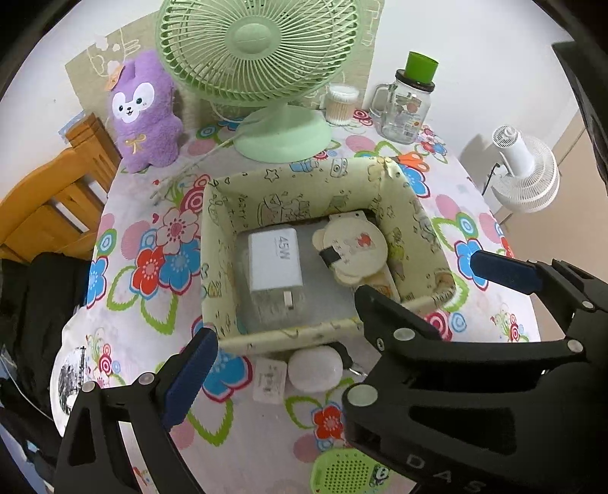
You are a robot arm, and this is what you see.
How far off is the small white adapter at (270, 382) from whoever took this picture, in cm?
Close to 18.0 cm.
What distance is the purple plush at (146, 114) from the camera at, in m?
Close to 0.246 m.
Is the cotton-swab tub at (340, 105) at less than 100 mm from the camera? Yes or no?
no
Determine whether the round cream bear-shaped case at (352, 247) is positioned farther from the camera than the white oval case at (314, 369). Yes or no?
yes
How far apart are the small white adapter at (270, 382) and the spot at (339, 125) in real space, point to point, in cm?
Roughly 44.1 cm.
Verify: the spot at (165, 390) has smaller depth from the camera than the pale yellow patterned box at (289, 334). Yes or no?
yes
